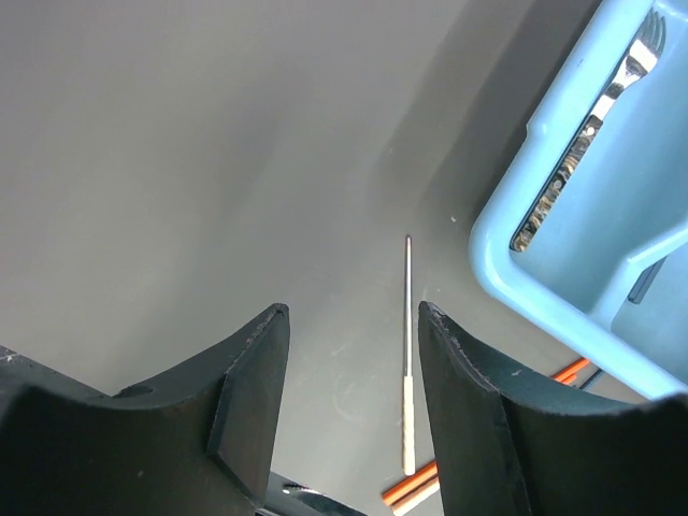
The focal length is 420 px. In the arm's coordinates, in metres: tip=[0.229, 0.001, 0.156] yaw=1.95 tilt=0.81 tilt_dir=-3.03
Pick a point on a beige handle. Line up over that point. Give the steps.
Beige handle: at (406, 434)
Going straight down, the gripper lands at: (299, 266)
Offset right in the image ~ 0.079 m
Offset up in the image ~ -0.134 m
Image right, in the arm's axes = (cos(yaw), sin(yaw)) = (cos(1.95), sin(1.95)) = (-0.370, 0.929)
Image up, in the arm's axes = (-sin(yaw), cos(yaw)) = (-0.929, -0.370)
Move = offset right * image right + offset up * image up = 0.079 * (-0.370, 0.929) + (-0.134) * (-0.929, -0.370) = (0.095, 0.123) m
New position = tip + move = (0.229, 0.001) + (0.095, 0.123) = (0.324, 0.124) m
Length of the move = sqrt(0.095**2 + 0.123**2) = 0.155 m
Lined up before moving (within 0.02 m)? 0.155 >= 0.02, so no
